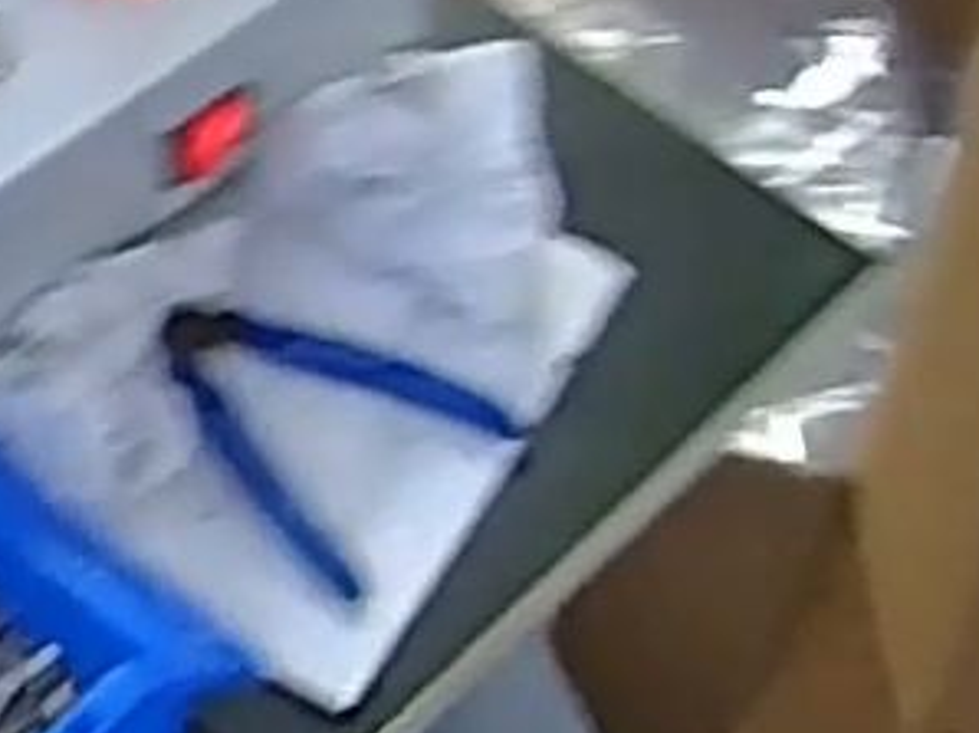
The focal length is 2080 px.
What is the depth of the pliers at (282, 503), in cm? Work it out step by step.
Edges: (168, 374), (365, 592)
Actual size across the line of sight: about 8.2 cm
Apparent size = sqrt((365 - 168)^2 + (592 - 374)^2) = 294 px
Distance = focal length * actual size / apparent size = 2080 * 8.2 / 294 = 58.0 cm
